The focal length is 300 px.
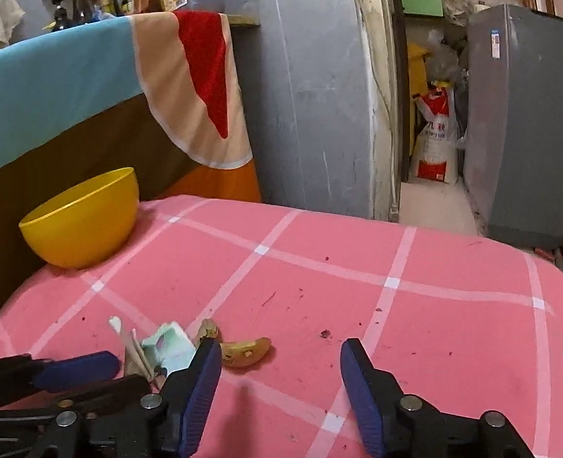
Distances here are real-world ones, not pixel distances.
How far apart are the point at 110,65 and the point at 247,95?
1.245 ft

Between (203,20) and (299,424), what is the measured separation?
1.652ft

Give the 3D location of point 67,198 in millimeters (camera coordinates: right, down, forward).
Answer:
(-254, -45, 288)

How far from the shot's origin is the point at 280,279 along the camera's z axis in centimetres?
20.8

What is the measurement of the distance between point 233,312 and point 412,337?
113 millimetres

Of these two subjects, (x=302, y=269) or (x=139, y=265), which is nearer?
(x=302, y=269)

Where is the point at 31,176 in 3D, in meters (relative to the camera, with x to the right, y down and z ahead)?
(-0.265, -0.068, 0.231)

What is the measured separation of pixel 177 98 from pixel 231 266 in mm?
293

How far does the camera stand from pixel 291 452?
0.11 metres

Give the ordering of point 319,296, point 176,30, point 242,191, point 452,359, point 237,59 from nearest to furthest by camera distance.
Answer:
point 452,359 < point 319,296 < point 176,30 < point 242,191 < point 237,59

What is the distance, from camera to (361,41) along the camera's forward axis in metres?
0.47

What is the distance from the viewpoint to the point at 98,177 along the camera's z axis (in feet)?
1.03

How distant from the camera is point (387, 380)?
3.21 inches

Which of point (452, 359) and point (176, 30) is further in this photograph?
point (176, 30)

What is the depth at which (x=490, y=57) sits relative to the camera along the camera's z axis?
0.70 meters

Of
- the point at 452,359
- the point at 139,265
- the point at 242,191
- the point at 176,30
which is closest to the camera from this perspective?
the point at 452,359

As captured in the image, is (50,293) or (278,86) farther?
(278,86)

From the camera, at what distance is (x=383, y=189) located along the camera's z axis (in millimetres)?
633

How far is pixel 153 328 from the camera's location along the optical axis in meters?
0.18

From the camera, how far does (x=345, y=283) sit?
197mm

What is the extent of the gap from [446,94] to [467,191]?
47.4cm

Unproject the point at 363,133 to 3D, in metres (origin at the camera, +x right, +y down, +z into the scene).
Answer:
(0.167, -0.198, 0.572)

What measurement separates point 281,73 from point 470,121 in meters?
0.98
